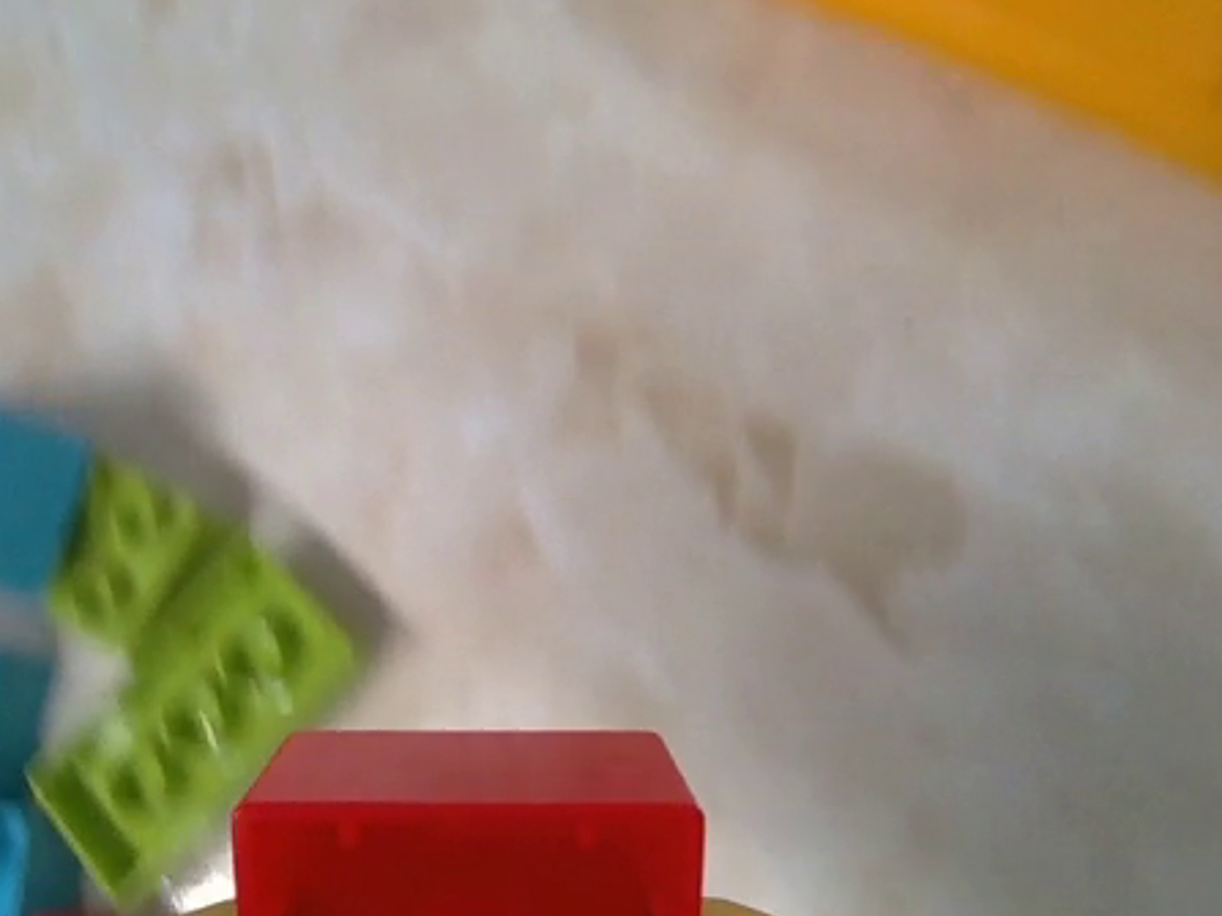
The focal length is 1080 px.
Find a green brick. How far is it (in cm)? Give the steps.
Position in the image: (244, 657)
Edge pixels: (71, 843), (306, 595)
Apparent span = sqrt((306 - 71)^2 + (843 - 595)^2) = 342 px
Physical span ≈ 6.3 cm
Depth = focal length * physical span / apparent span = 1080 * 6.3 / 342 = 19.9 cm
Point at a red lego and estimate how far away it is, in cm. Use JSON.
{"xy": [471, 903], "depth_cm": 7.1}
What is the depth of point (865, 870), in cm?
16.7
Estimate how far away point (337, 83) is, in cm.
23.1
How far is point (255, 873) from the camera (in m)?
0.071
